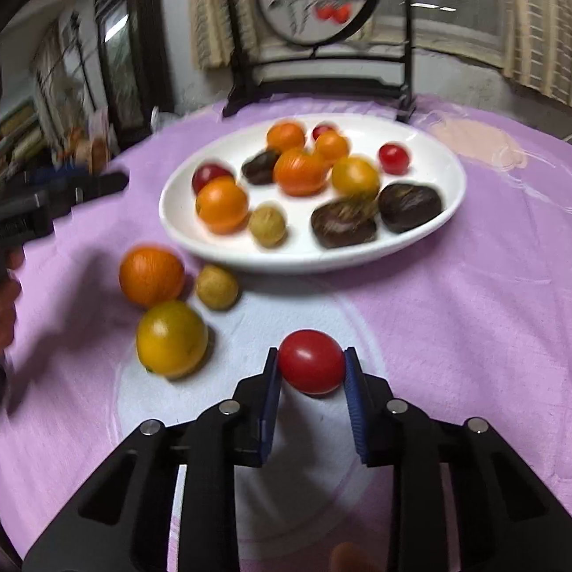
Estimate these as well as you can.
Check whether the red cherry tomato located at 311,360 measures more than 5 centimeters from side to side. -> No
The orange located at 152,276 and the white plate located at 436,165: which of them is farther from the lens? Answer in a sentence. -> The white plate is deeper.
